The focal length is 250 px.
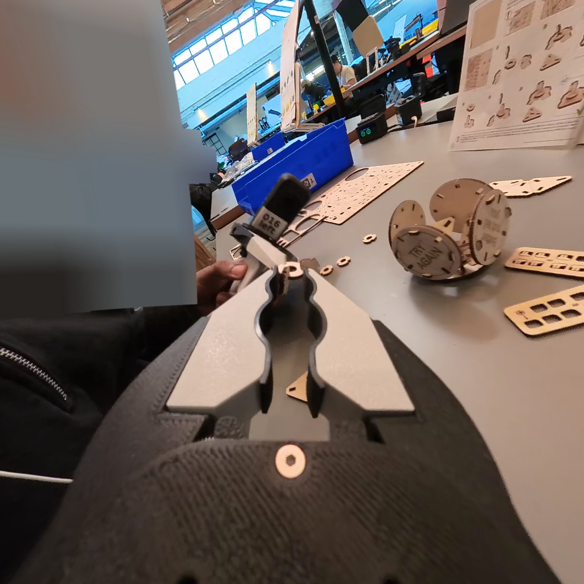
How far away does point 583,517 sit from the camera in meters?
0.10

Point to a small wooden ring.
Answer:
(293,271)

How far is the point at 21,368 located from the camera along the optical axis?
16.7 centimetres

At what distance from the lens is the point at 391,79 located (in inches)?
86.00

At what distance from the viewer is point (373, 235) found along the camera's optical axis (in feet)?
1.04

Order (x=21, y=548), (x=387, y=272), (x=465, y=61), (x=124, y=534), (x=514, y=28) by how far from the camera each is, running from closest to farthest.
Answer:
1. (x=124, y=534)
2. (x=21, y=548)
3. (x=387, y=272)
4. (x=514, y=28)
5. (x=465, y=61)

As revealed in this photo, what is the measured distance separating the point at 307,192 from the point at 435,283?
182 millimetres

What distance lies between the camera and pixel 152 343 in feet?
1.06

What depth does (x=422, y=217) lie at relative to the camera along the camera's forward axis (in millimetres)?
238

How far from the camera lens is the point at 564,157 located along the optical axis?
0.26 metres

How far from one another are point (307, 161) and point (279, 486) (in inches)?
24.57

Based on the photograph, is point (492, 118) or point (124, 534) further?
point (492, 118)

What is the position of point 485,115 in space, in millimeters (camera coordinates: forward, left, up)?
(340, -268, 245)

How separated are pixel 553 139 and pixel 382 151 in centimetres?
36.6

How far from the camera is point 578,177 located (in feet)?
0.74

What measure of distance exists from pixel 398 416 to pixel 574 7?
0.43 m

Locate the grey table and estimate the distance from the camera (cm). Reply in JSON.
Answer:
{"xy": [487, 389], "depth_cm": 14.0}

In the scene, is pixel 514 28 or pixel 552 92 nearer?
pixel 552 92

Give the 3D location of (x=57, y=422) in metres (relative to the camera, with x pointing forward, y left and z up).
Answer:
(0.166, 0.159, -0.089)

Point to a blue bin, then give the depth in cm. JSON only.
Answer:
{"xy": [300, 158], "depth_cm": 55.9}
